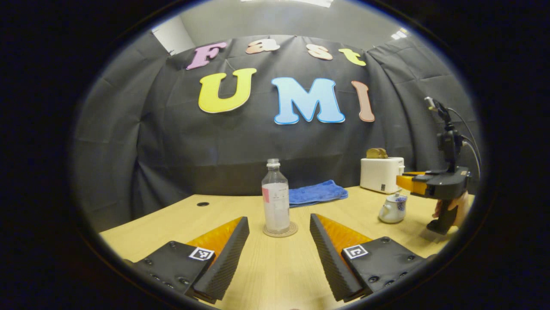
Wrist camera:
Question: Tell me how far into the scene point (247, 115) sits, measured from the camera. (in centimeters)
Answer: 58.7 centimeters

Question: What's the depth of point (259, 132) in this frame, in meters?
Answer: 0.592 meters

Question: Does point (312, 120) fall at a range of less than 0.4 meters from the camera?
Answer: no

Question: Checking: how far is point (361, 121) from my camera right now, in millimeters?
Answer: 625 millimeters

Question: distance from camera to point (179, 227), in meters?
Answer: 0.271 meters

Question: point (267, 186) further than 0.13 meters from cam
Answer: yes

